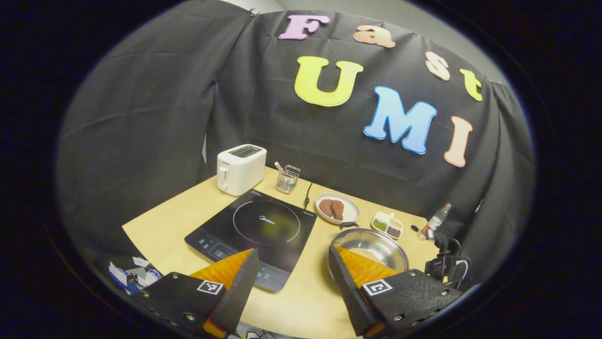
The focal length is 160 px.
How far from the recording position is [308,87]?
0.75m

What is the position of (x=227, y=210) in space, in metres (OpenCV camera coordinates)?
(-0.236, 0.151, 0.462)

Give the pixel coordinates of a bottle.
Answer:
[435, 221]

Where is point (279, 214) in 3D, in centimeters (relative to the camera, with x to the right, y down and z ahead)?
(-7.2, 17.1, 52.1)

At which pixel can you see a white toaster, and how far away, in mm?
[240,169], 572 mm

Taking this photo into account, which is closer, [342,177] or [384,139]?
[384,139]

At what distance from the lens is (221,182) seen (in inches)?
23.32

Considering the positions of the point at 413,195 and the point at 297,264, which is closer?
the point at 297,264

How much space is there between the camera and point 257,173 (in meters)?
0.71

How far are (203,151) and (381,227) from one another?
4.031ft

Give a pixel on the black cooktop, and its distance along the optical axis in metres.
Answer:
[255, 233], 0.408 metres

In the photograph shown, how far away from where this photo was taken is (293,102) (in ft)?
2.65

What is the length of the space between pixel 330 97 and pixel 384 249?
812mm

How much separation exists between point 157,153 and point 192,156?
0.27 metres

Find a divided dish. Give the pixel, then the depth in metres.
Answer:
(387, 225), 0.618 metres

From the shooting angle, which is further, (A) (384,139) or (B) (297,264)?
(A) (384,139)

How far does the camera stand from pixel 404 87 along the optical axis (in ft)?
2.00

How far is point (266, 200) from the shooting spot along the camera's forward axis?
57.7 cm

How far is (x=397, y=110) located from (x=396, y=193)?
0.53 metres

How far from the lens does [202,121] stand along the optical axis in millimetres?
853

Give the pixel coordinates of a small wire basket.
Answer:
[288, 179]

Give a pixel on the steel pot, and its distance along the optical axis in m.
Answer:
[370, 243], 0.470 m

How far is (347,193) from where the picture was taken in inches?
35.65
